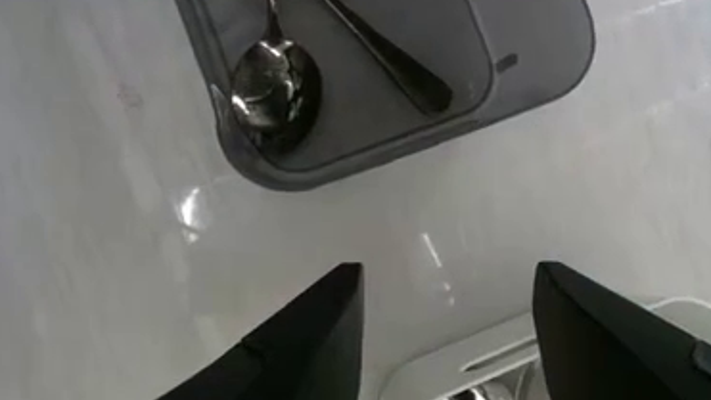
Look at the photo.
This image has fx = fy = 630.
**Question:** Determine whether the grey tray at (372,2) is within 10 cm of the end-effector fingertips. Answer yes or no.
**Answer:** no

